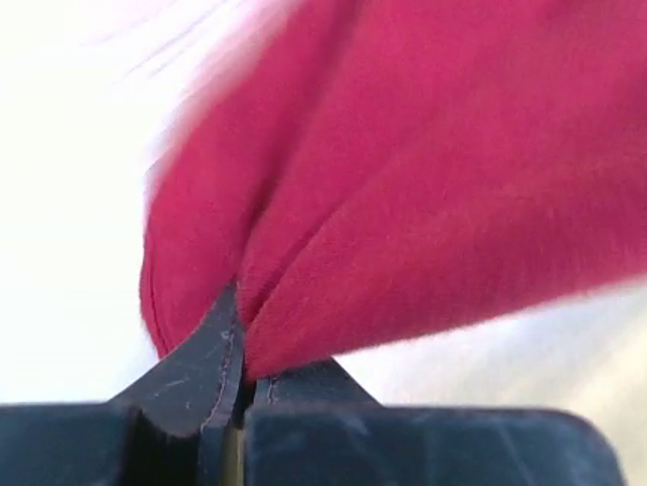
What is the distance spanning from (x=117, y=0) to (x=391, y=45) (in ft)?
0.369

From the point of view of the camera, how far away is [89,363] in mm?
240

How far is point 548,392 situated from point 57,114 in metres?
0.247

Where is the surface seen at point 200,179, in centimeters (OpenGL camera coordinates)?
(-5.0, 2.6, -23.6)

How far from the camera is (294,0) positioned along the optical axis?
0.243 meters

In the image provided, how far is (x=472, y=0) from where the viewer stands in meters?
0.243

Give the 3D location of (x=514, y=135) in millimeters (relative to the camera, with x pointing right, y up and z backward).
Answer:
(74, 42, -234)

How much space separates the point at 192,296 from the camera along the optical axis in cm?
23.0

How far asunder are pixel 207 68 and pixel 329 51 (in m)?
0.051

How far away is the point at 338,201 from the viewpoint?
0.220m

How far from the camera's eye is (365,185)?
223 millimetres

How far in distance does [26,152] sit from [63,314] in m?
0.068

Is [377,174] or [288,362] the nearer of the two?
[288,362]

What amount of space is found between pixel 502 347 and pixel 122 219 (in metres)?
0.176

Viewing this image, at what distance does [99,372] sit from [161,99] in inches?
4.60

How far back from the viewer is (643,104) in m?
0.238

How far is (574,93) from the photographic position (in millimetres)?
238

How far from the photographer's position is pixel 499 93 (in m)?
0.238

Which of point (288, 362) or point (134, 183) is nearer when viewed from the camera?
point (288, 362)

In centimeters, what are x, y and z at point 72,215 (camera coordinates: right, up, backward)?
(-10.3, 1.1, -23.4)

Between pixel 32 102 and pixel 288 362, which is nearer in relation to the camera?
pixel 288 362
